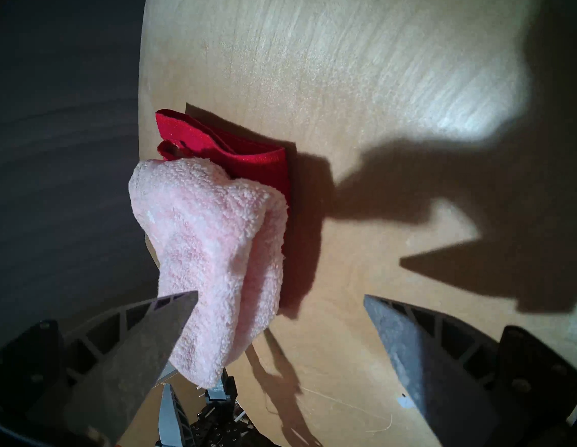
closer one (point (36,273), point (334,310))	point (334,310)
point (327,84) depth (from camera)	13 centimeters
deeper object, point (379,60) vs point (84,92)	point (84,92)
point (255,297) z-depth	17 centimeters
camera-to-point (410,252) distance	13 centimeters
